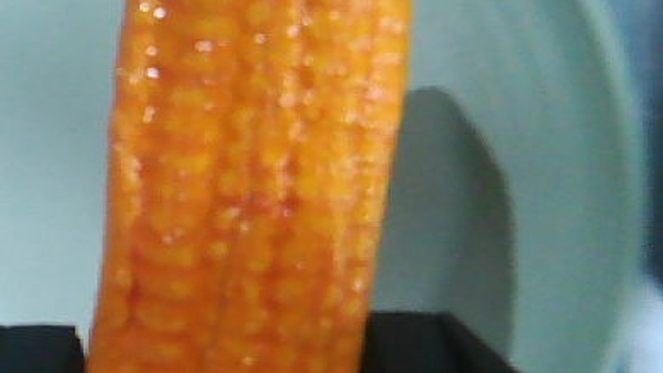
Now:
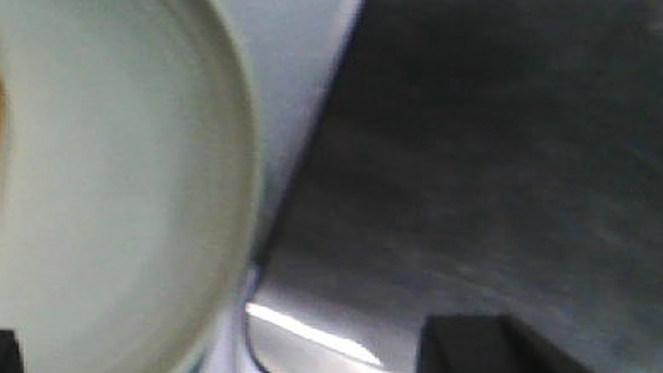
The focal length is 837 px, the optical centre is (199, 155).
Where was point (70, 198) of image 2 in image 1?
hidden
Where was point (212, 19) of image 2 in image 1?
out of view
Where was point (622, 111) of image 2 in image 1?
out of view
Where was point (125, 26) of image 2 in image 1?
out of view
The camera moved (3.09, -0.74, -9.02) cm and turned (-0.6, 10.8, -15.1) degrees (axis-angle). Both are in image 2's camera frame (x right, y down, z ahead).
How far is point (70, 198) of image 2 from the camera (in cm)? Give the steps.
In image 1: hidden, so can't triangulate
Estimated depth ~ 29.2 cm
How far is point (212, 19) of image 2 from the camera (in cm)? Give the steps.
In image 1: out of view, so can't triangulate
Estimated depth ~ 26.5 cm
